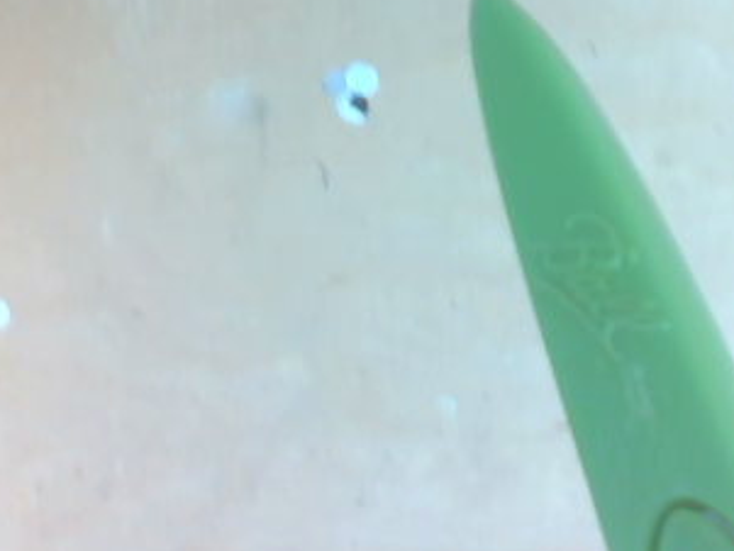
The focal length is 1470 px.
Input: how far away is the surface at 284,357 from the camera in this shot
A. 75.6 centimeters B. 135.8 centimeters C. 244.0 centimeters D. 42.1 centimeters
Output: D
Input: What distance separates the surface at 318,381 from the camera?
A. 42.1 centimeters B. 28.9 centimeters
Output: A
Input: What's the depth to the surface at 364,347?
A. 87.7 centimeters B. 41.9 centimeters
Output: B
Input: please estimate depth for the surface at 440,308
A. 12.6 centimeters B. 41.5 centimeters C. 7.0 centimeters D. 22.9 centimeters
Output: B
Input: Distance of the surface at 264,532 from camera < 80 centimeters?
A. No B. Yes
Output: B
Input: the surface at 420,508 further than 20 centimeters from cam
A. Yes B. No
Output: A
